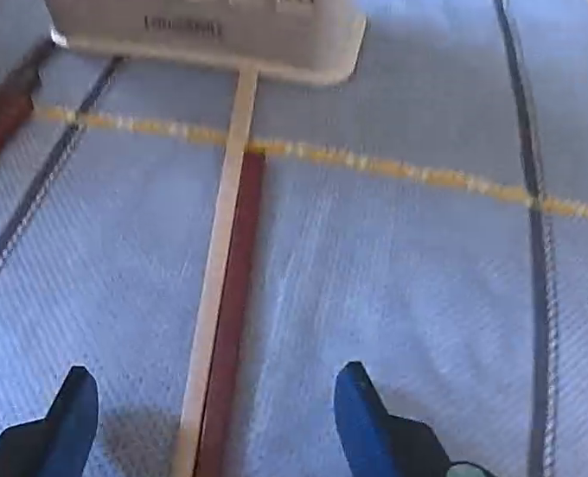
Question: Find the real distance, not the image one, between the spot at (117, 111) and the spot at (182, 147). In cm, please. Reply in plain English.
Answer: About 3.3 centimetres apart.

Question: Are the camera and the spot at (367, 436) separated by more than 4.3 centimetres? Answer yes or no.
Answer: yes

Question: How far back from the lens is the spot at (182, 147) (cm)? Reply in plain English.
Answer: The spot at (182, 147) sits about 17.4 centimetres away.

Question: What's the range from the camera to the spot at (10, 94) (cm)? Reply in plain English.
Answer: Around 18.4 centimetres.

Question: Give me the direct distance from the spot at (354, 34) to the spot at (462, 373). In cm, please. Reply in plain English.
Answer: Straight line: 14.2 centimetres.

Question: Are the camera and the spot at (462, 373) separated by more than 30 centimetres? Answer yes or no.
Answer: no

Question: In this picture, how far from the camera is the spot at (117, 111) (cm)? Reply in plain English.
Answer: It's about 18.4 centimetres away.

